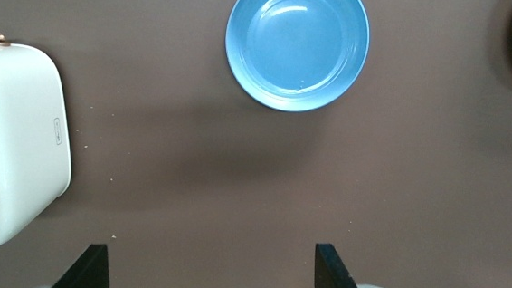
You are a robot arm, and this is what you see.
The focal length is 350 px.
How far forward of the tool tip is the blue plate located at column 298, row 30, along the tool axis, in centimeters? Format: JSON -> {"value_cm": 34.7}
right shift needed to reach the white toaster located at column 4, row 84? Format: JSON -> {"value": false}
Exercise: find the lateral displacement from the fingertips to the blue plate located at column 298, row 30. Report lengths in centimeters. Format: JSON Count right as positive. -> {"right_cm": 9.8}
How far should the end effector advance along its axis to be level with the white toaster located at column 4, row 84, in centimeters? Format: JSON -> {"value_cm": 21.9}
